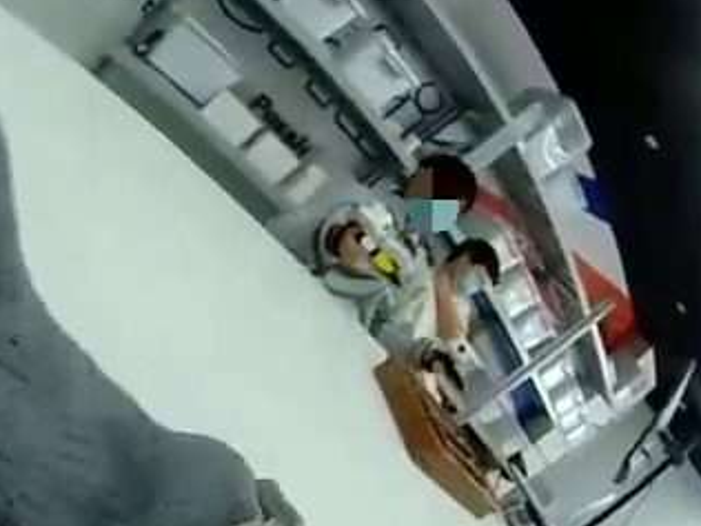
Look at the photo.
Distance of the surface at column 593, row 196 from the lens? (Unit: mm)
3399mm
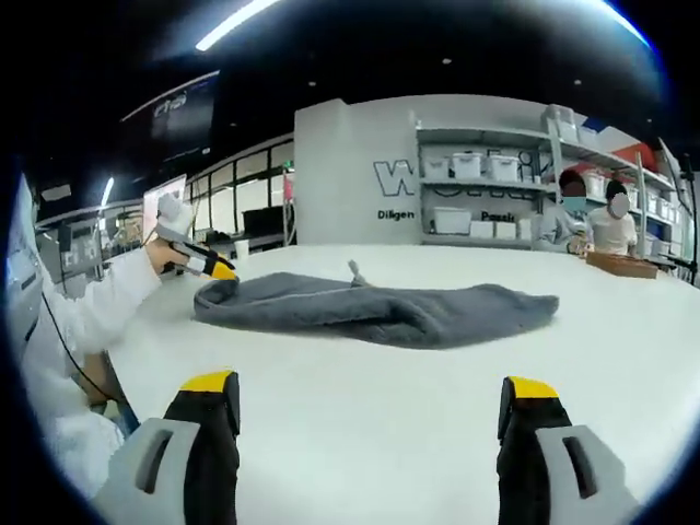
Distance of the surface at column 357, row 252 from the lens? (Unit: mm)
1018mm
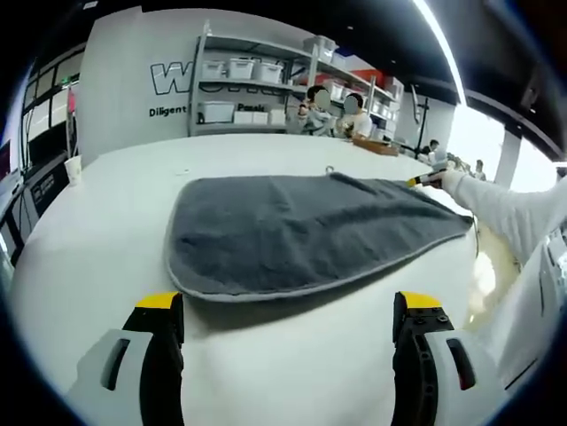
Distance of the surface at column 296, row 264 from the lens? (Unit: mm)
203mm
